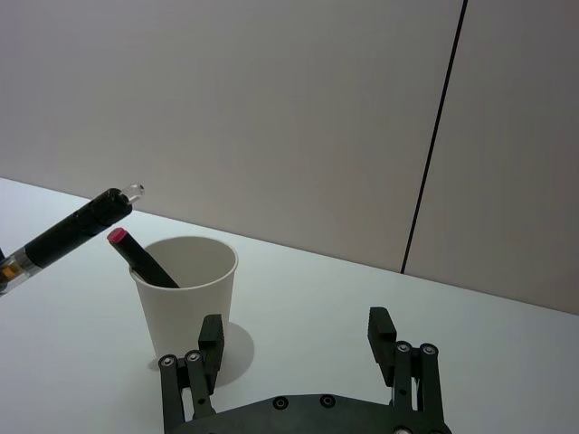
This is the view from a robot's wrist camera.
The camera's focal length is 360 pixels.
Can you tell if point (324, 371) is closer to the camera than the cup near (190, 312)? Nope.
Can you tell if point (540, 34) is closer to the camera than point (482, 177)? Yep.
Can you tell if point (572, 180) is closer to the camera than point (363, 241)? Yep.
Can you tell if point (502, 412) is closer to the camera than point (404, 147)? Yep.
The cup near (190, 312) is how far from point (482, 177)? 14.6 in.
From point (324, 371), how far is point (404, 147)? 11.2 in.
